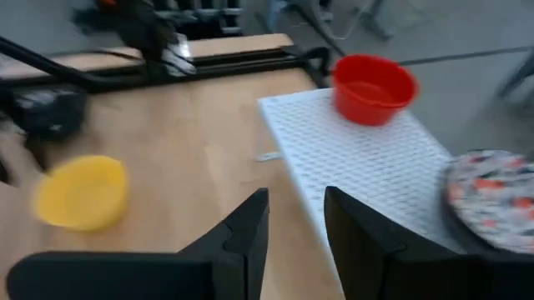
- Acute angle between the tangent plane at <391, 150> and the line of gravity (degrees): 88°
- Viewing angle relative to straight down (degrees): 41°
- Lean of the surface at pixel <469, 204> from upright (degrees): 81°
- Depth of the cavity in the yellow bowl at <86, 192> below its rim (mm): 39 mm
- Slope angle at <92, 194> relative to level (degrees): 4°
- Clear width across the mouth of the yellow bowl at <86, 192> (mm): 107 mm
